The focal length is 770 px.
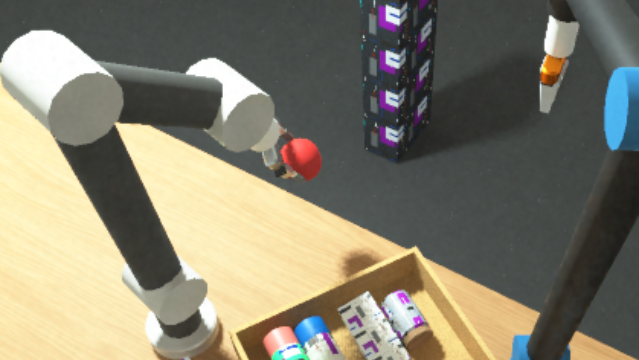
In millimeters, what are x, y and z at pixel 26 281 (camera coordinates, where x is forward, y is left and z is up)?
(1620, 594, -210)

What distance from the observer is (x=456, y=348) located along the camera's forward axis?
4.728ft

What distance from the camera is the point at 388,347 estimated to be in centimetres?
133.5

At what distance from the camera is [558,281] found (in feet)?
3.443

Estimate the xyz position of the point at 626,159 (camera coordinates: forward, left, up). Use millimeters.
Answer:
(785, -319, 22)

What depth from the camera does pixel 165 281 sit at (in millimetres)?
1326

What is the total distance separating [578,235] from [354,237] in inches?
29.07

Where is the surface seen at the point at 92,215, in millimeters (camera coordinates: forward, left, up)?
(1723, 489, -81)

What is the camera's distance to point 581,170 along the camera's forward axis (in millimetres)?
2712

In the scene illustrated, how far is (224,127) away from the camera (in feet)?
3.846

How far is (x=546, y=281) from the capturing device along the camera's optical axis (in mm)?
2415

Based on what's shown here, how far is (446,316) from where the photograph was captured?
1.476 metres

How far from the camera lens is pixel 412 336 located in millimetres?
1404
